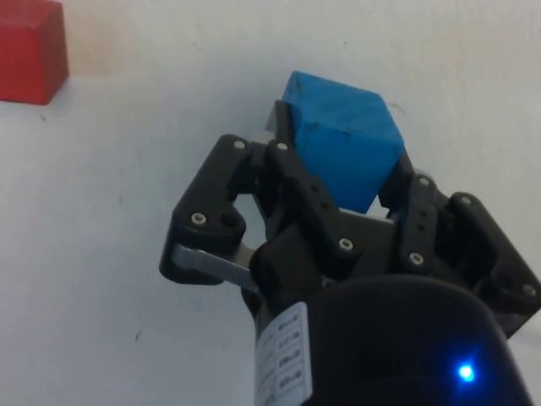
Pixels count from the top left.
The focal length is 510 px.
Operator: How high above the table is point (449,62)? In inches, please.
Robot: 0.0 inches
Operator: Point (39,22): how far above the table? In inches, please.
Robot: 1.7 inches
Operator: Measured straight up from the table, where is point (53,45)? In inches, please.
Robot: 0.9 inches
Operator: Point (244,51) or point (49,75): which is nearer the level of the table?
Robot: point (244,51)
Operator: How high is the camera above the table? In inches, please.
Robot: 13.7 inches
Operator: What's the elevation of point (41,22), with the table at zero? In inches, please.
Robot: 1.6 inches
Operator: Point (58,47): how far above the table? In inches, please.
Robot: 0.7 inches
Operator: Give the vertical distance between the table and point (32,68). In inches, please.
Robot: 2.0 inches
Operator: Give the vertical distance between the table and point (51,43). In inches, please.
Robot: 1.1 inches
